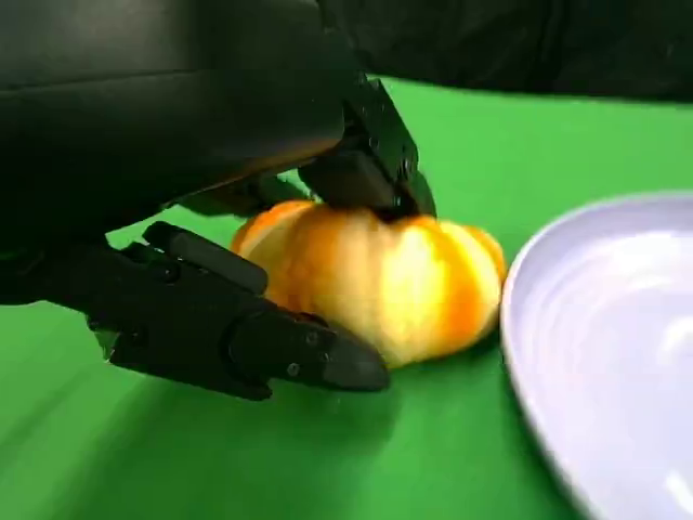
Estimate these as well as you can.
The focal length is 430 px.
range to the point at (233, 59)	69 millimetres
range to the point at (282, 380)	150 millimetres
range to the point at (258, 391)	95 millimetres
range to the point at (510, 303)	149 millimetres
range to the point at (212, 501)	118 millimetres
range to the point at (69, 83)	53 millimetres
